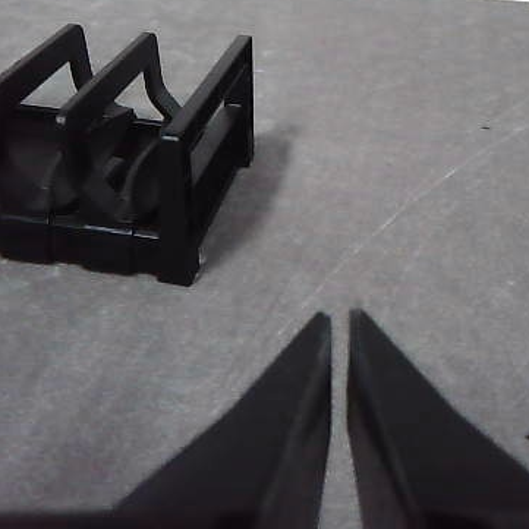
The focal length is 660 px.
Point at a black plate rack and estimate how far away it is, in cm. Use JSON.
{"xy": [95, 185], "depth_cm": 29.9}
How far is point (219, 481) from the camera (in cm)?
7.1
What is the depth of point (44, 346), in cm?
27.0
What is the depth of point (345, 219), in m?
0.355
